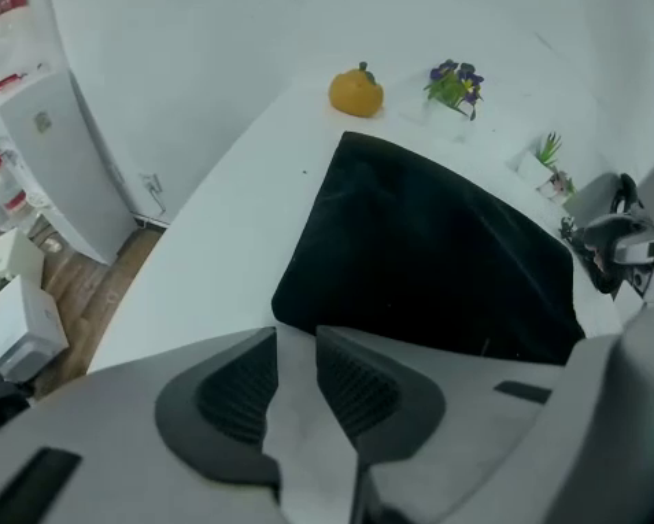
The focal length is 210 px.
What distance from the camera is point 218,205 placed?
15.1 cm

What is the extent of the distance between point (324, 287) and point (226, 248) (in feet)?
0.24

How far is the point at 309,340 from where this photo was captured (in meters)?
0.14

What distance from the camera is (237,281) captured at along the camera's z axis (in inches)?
5.04

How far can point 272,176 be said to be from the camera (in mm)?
183

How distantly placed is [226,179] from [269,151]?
6.6cm

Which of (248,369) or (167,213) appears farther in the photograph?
(167,213)

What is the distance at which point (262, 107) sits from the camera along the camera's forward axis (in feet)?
1.25

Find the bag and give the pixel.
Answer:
[433, 247]

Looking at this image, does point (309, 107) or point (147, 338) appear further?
point (309, 107)

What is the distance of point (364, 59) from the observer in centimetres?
29.2

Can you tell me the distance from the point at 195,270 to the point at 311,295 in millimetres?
80

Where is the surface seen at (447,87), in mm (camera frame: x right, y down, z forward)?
(227, -294, 267)

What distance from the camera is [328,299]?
13.7 centimetres

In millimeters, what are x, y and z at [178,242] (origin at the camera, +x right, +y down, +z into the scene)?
(-107, -12, 127)

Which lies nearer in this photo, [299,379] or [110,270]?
[299,379]

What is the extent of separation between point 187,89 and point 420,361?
2.103 feet

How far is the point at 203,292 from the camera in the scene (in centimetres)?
11.8
